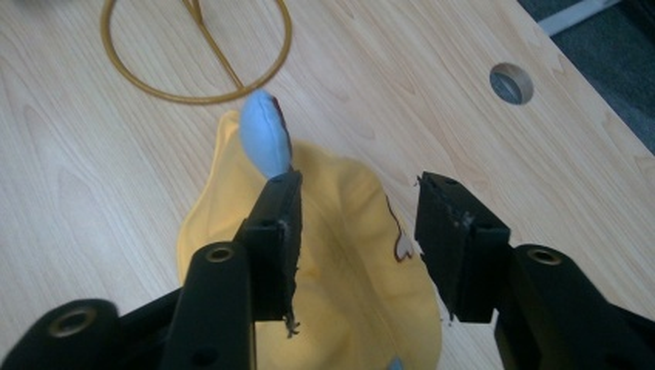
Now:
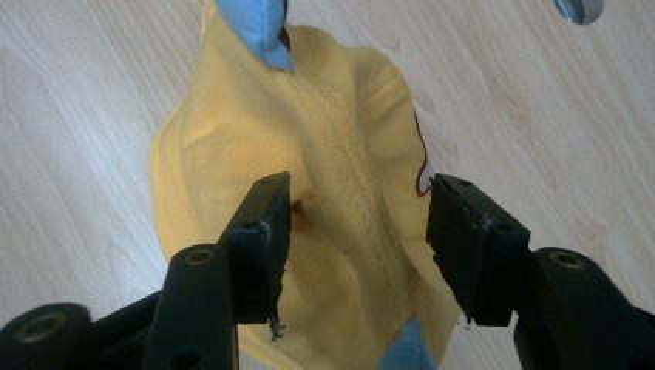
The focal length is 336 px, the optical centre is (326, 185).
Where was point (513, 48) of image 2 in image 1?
[467, 128]
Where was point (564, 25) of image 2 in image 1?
[505, 107]
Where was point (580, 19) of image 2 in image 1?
[518, 99]
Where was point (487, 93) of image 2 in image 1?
[451, 166]
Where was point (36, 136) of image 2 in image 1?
[83, 235]
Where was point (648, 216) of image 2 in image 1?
[605, 257]
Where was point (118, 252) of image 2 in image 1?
hidden
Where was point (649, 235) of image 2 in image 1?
[610, 274]
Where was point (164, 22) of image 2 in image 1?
[186, 134]
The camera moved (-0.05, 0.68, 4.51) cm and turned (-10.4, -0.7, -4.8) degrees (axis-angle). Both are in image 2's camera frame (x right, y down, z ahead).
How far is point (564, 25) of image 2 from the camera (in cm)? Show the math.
Match in image 1: (505, 107)
Lens distortion: small
With the camera's turn undone = (505, 107) rotated by (10.4, 0.7, 4.8) degrees = (530, 55)
Parallax in x = 530 - 564 = -34 px
Pixels from centre = 530 - 326 = 204 px
Depth = (focal length · move right - pixels from centre · move ahead) / parallax = (336 · (-0.05) - 204 · 4.51) / (-34) = (-16.8 - 920.04) / (-34) = -936.84 / (-34) = 27.6 cm
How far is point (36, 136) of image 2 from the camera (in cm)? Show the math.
Match in image 1: (83, 235)
Lens distortion: small
With the camera's turn undone = (83, 235) rotated by (10.4, 0.7, 4.8) degrees = (90, 154)
Parallax in x = 90 - 36 = 54 px
Pixels from centre = 90 - 326 = -236 px
Depth = (focal length · move right - pixels from centre · move ahead) / parallax = (336 · (-0.05) - (-236) · 4.51) / 54 = (-16.8 - (-1064.36)) / 54 = 1047.56 / 54 = 19.4 cm
